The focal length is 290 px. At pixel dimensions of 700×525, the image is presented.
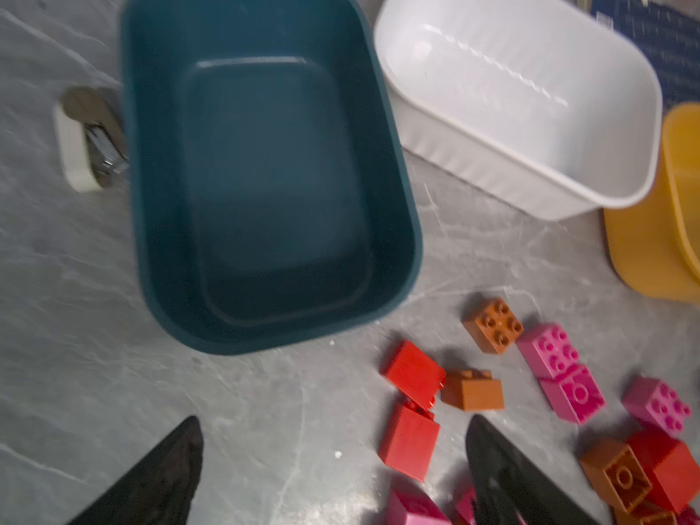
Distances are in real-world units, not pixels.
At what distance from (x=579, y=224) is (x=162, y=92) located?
0.39 metres

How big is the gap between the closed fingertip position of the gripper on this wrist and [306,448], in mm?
139

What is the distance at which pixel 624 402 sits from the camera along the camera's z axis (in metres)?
0.26

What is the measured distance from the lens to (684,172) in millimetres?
338

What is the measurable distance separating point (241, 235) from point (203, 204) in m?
0.04

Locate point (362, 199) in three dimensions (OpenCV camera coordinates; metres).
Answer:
(0.010, -0.051, 0.252)

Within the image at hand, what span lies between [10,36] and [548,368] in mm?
512

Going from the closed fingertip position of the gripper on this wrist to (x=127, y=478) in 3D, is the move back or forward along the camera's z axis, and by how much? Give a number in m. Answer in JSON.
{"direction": "back", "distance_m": 0.026}

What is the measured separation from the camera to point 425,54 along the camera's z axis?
306mm

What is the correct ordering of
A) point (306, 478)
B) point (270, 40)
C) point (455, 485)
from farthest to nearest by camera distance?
point (270, 40)
point (455, 485)
point (306, 478)

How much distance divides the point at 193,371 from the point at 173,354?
0.060ft

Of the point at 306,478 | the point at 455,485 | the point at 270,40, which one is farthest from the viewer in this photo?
the point at 270,40

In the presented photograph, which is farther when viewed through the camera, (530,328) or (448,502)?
(530,328)

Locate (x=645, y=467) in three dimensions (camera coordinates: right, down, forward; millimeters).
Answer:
(227, 147, 231)

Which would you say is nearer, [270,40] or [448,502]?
[448,502]

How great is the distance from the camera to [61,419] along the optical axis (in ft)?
0.60

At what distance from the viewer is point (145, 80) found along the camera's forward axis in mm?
196

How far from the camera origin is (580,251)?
0.967 ft

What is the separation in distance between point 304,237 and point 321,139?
0.288 feet

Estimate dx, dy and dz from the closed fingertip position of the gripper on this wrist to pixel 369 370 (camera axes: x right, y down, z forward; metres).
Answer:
(0.017, 0.029, 0.136)

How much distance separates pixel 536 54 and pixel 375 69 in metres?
0.20

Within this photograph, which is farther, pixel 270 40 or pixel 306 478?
pixel 270 40

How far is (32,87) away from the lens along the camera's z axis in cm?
22.9

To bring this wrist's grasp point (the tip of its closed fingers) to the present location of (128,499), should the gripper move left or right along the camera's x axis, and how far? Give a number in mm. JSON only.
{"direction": "left", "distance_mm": 46}

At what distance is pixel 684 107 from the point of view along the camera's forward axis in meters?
0.27

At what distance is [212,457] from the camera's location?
0.20 m

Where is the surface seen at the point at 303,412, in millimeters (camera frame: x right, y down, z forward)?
(-34, 103, 214)
